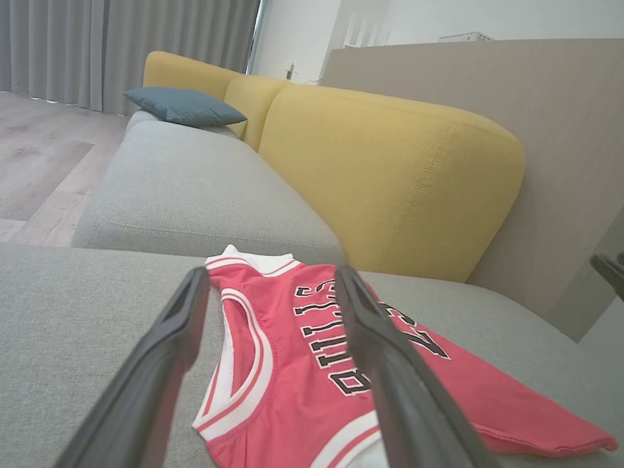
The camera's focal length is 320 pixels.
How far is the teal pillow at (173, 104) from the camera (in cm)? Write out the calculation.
Actual span ≈ 62.6 cm
Opposite edges: (127, 97), (244, 116)
Span in the image = √((244 - 127)² + (116 - 97)²) = 119 px
Depth = focal length · actual span / span in the image = 320 · 62.6 / 119 = 168.3 cm
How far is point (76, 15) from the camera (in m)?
2.761
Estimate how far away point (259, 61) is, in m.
2.977
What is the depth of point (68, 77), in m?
2.961
